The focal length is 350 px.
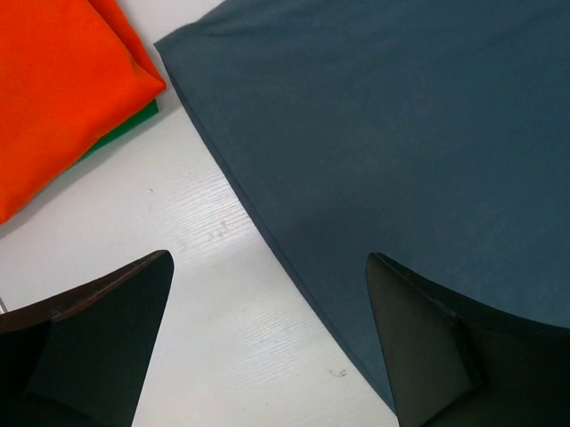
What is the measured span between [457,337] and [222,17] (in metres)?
0.361

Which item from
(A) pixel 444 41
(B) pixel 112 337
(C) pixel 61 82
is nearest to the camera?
(B) pixel 112 337

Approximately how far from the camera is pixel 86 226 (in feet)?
1.161

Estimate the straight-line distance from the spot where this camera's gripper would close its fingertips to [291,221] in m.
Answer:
0.199

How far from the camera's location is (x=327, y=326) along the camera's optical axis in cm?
35.0

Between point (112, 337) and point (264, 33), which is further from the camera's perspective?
point (264, 33)

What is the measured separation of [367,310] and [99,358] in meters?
0.294

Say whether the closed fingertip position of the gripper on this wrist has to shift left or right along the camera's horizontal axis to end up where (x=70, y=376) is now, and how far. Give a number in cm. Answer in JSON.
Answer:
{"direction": "left", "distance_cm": 4.3}

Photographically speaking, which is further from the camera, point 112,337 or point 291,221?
point 291,221

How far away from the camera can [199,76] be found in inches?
13.50

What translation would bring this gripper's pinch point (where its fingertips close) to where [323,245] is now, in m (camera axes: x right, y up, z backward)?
(0.048, -0.010, -0.198)

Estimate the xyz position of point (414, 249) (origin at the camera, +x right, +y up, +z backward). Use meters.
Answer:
(0.132, -0.030, -0.344)

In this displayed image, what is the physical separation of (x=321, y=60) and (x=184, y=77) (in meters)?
0.136

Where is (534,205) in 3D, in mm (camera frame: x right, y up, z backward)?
(250, 13, -339)

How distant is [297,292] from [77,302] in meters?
0.275

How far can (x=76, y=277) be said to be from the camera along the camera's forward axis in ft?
1.170

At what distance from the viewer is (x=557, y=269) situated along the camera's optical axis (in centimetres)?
34.1

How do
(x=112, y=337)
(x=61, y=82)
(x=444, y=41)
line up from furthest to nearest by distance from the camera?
(x=444, y=41) → (x=61, y=82) → (x=112, y=337)

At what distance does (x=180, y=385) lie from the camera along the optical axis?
0.358m

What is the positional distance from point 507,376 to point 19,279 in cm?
43.4

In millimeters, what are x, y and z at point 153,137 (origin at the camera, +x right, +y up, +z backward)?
(-128, 82, -348)

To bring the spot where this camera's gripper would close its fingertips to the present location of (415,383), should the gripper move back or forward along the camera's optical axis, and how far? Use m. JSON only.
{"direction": "back", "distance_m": 0.052}

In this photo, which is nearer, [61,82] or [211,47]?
[61,82]

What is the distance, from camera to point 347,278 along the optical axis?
1.140 ft

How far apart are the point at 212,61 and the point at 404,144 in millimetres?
207

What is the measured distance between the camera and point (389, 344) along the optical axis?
4.72 inches

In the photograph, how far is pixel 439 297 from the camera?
0.093 m
